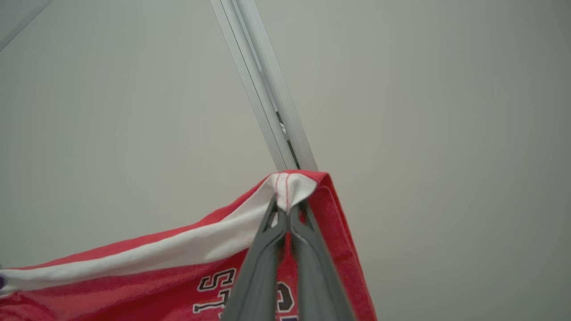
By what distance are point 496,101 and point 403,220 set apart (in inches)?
9.45

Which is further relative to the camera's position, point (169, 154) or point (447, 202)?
point (169, 154)

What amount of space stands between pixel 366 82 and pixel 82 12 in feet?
2.01

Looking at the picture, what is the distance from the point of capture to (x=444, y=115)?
358 mm

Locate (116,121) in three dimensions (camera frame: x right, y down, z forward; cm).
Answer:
(-36.5, -11.9, 46.9)

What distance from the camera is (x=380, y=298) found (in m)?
0.44

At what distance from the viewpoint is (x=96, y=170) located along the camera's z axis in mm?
495

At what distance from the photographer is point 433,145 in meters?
0.37

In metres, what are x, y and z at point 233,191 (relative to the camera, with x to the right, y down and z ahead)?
(-0.108, 0.030, 0.455)

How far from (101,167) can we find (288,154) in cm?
42.9

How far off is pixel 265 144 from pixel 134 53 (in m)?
0.33

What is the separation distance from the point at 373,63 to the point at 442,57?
0.11 metres

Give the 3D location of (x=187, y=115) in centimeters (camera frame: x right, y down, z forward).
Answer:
(-19.9, -12.6, 44.7)

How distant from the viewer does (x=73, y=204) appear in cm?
51.4

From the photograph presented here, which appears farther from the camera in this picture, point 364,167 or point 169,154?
point 169,154

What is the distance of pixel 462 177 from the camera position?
36.3 cm

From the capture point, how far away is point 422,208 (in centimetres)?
38.9

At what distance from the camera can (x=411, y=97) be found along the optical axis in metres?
0.37

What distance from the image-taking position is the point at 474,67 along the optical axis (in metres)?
0.34

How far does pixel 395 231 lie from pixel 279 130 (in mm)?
292
